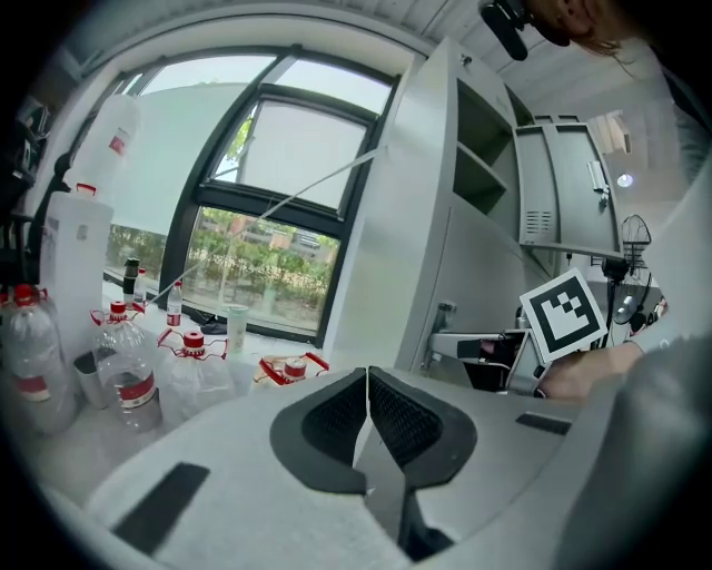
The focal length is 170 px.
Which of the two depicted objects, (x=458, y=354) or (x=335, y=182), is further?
(x=335, y=182)

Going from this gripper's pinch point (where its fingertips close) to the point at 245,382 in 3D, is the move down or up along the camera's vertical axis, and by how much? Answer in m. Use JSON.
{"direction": "down", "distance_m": 0.282}

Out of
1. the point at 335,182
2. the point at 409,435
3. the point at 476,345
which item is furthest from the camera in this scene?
the point at 335,182

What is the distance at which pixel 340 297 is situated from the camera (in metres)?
0.80

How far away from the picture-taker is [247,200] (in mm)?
720

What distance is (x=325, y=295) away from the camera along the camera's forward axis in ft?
2.87

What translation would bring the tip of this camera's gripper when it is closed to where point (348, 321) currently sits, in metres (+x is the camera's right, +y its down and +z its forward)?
(-0.048, 0.050, 0.371)

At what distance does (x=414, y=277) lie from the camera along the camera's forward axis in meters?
0.23

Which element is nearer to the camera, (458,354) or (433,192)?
(458,354)

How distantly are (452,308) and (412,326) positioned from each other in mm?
74

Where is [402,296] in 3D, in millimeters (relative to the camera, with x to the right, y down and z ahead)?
(60, 17, 251)

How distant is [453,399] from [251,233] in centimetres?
101.4

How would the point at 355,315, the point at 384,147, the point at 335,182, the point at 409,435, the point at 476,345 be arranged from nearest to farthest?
the point at 409,435 < the point at 476,345 < the point at 355,315 < the point at 384,147 < the point at 335,182

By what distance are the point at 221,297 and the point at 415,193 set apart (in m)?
1.02

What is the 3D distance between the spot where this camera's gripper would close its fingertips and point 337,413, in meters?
0.04

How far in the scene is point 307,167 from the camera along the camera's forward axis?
850 millimetres

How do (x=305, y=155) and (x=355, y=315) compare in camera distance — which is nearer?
(x=355, y=315)

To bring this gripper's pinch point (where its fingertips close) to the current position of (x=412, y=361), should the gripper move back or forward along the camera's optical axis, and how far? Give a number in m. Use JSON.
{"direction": "forward", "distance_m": 0.120}

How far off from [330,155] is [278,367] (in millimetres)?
1146

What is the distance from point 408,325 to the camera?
224 millimetres

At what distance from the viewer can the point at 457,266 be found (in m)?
0.24

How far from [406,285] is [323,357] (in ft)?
2.21

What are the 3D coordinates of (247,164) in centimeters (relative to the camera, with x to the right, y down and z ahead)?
(-68.7, -72.7, 76.0)

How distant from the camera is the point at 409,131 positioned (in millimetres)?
378

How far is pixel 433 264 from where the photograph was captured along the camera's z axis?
0.23m

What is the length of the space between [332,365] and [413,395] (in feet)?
1.65

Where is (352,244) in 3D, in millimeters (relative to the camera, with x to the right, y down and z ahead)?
(-53, -209, 837)
